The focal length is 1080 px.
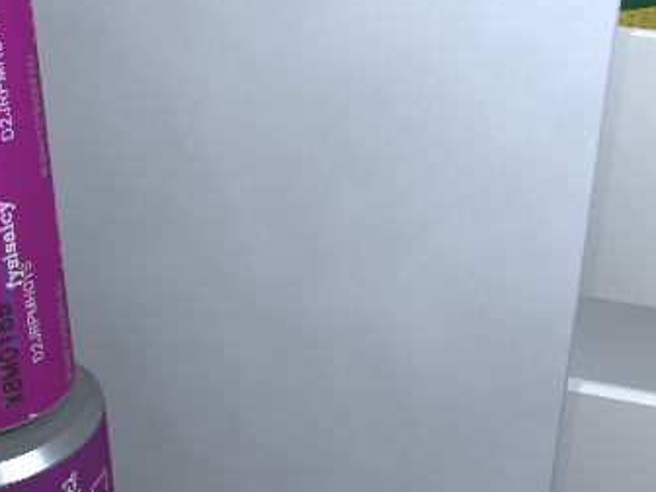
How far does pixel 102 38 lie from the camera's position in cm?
31.2

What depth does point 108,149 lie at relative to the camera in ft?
1.072

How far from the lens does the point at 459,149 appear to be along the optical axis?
290 millimetres

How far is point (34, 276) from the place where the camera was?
29.0 centimetres

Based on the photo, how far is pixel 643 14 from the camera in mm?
501

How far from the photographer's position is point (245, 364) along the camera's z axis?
344 mm
